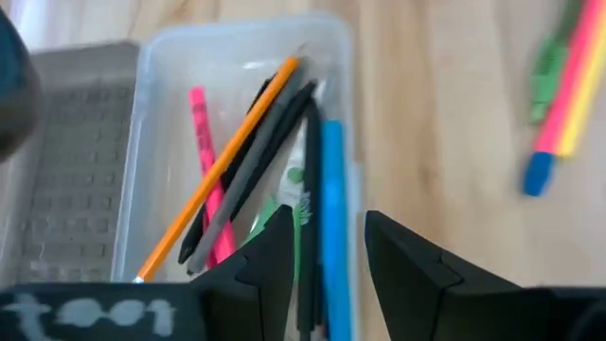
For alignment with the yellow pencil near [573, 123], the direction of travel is right.
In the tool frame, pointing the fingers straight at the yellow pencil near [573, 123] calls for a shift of 5.5 in to the right and 0.9 in up.
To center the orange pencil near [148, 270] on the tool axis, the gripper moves 3.7 in to the left and 1.9 in down.
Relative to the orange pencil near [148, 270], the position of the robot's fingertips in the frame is higher.
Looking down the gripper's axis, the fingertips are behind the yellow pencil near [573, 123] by 2.9 in.
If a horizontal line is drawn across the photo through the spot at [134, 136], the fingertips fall below it.
